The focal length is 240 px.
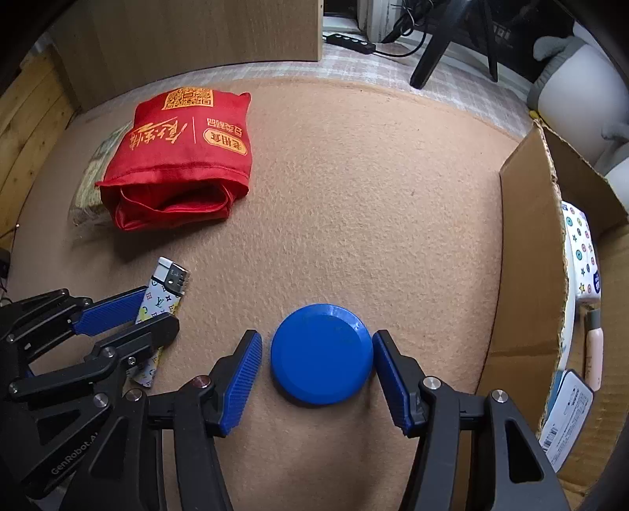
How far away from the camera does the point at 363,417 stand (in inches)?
4.41

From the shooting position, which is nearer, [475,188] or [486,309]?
[486,309]

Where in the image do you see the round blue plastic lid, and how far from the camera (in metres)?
[320,353], 0.111 metres

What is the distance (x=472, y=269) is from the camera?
0.426 ft

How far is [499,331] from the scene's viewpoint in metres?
0.11

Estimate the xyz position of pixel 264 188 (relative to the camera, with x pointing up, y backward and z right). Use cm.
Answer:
(5.4, -15.0, -3.4)

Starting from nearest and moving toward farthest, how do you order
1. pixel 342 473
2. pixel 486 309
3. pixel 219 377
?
pixel 219 377, pixel 342 473, pixel 486 309

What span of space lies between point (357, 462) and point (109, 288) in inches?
8.31

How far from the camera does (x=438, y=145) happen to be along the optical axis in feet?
0.51

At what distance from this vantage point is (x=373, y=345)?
11.8cm

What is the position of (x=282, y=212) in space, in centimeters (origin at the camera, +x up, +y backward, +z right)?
(3.5, -14.5, -2.0)

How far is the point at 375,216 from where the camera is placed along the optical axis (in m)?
0.14

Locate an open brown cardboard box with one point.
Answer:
[526,275]

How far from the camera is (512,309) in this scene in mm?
103

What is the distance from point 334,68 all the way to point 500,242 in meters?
0.24

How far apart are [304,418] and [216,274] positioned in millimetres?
97

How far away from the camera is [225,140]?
13.0 cm

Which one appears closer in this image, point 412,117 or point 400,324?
point 400,324

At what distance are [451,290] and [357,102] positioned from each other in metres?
0.17

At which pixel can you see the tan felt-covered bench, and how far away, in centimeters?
(354, 177), 14.9 centimeters
